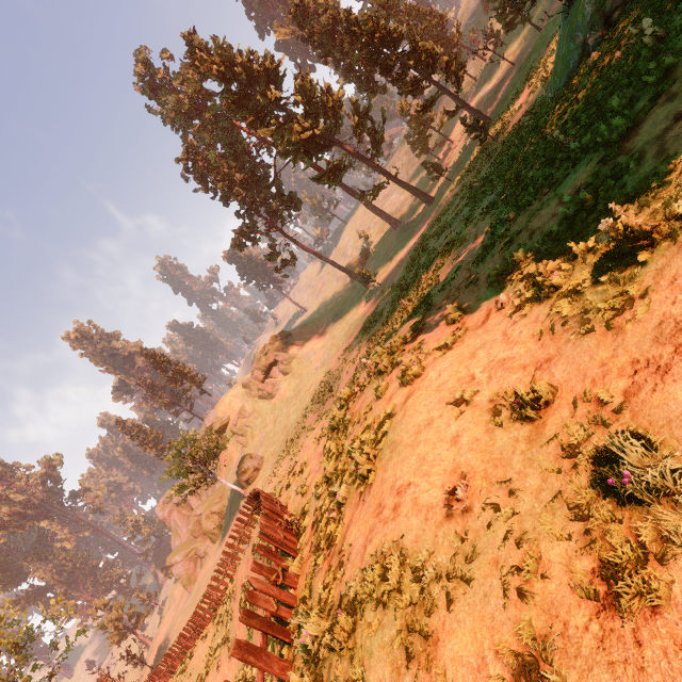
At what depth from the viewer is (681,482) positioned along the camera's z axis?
2.99 metres

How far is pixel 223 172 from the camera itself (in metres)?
44.0

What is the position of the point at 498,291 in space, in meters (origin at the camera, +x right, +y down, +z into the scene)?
(4.34, -1.37, 9.41)

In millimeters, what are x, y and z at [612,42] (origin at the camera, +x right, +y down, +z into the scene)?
(10277, -11327, 12922)

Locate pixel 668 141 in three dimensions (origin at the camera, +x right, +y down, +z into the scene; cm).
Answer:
(601, -367, 626)

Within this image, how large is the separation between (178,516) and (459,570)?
6785cm

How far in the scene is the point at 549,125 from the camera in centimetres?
1481

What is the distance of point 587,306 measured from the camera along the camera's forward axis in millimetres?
5547

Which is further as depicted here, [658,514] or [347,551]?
[347,551]

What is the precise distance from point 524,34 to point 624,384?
51854 mm

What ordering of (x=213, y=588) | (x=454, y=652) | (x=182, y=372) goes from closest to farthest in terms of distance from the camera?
(x=454, y=652) < (x=213, y=588) < (x=182, y=372)

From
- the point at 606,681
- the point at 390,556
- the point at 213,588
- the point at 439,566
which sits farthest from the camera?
the point at 213,588

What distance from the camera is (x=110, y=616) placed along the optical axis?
52.6 metres

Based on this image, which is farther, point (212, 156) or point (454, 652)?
point (212, 156)

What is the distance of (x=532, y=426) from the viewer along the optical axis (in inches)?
195

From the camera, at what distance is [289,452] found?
34250mm

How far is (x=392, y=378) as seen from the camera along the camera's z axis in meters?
9.60

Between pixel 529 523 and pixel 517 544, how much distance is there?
0.91 ft

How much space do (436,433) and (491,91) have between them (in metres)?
45.0

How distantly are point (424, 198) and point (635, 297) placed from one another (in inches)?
1520

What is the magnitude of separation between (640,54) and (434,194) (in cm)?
3264

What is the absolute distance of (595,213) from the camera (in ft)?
23.4

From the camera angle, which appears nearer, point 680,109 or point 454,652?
point 454,652
